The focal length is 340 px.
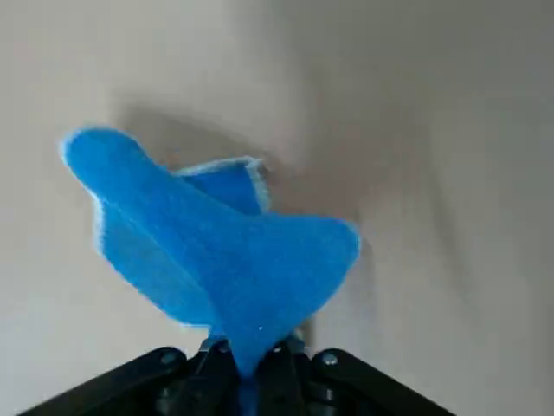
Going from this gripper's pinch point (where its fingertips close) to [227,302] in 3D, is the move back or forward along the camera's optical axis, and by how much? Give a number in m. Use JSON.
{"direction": "back", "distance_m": 0.025}

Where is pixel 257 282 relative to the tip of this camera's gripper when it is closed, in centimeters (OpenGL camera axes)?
(0.0, 2.3, 2.1)

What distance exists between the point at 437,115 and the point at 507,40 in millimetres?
41

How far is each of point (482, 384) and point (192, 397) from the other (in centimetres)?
18.0

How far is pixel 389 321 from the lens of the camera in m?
0.19

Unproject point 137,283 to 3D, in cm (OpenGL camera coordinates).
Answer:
(-7.7, -3.9, -18.2)

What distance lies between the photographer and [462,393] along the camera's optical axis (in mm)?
189

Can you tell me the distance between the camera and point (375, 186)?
17.1 centimetres

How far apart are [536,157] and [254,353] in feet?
0.51

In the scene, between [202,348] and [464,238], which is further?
[464,238]

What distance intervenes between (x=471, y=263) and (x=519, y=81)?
0.290 ft

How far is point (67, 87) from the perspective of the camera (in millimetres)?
185

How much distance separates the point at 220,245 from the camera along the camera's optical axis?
14.2cm

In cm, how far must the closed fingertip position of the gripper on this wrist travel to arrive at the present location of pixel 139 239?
7.5

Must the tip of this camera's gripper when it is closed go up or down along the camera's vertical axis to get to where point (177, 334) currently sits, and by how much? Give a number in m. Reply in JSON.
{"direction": "down", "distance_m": 0.025}

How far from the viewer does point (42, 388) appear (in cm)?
23.6

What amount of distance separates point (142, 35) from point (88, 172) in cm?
7.6

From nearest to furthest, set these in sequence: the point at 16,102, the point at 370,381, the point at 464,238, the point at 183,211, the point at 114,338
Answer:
the point at 370,381 < the point at 183,211 < the point at 464,238 < the point at 16,102 < the point at 114,338

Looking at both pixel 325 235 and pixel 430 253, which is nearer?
pixel 325 235

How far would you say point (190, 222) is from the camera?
0.482 feet

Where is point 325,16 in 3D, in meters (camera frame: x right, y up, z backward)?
(0.022, 0.093, -0.157)

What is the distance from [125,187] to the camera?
0.15 metres

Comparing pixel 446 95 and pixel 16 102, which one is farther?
pixel 16 102

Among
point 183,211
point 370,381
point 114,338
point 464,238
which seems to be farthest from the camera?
point 114,338

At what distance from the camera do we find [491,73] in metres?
0.15

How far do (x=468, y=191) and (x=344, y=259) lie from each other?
73 mm

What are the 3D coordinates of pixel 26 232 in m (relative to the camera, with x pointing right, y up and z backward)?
(-0.159, -0.013, -0.210)
